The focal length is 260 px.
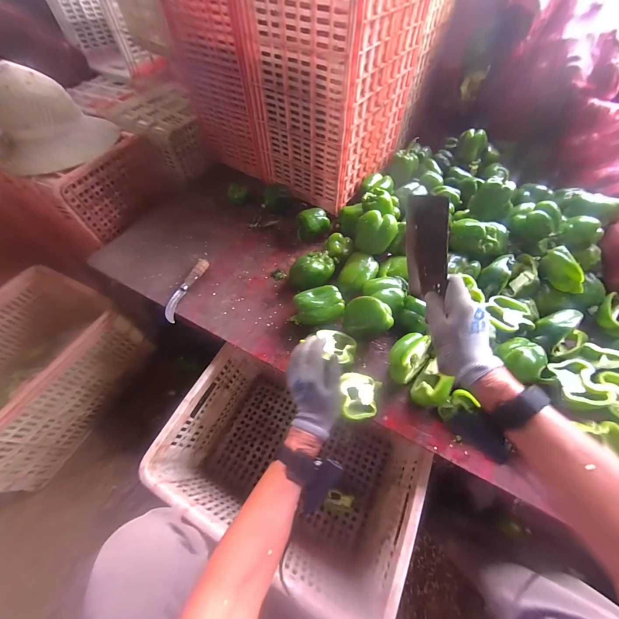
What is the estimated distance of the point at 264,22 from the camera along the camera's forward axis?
1.950ft

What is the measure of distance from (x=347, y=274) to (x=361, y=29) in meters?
0.48

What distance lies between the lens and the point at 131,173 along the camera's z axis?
1034mm

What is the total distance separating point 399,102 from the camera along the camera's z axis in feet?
2.65

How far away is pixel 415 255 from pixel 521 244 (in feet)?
1.68

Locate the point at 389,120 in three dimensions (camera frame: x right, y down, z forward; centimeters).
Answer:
(25.1, -59.4, 81.7)

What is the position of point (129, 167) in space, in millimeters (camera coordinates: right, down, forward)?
(-705, -556, 1017)

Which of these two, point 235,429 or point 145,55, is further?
point 145,55

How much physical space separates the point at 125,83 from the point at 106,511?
1.90 m

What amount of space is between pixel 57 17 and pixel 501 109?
2360 millimetres

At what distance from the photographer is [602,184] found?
2.498ft

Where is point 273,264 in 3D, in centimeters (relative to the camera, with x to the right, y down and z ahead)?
(-10.6, -13.1, 76.0)

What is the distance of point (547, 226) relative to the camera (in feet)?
2.08

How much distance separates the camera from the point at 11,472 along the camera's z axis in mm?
842

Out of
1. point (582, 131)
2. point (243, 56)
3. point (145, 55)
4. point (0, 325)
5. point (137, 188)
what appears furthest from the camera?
point (0, 325)

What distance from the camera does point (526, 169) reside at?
1.00 m

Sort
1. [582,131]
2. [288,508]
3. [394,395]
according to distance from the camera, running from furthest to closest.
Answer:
[582,131] > [394,395] > [288,508]

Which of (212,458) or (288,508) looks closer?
(288,508)

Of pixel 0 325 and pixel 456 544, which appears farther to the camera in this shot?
pixel 0 325

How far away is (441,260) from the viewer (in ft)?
1.13

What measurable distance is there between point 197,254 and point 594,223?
40.42 inches

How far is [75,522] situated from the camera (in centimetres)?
86.1

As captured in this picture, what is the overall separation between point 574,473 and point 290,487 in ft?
1.05
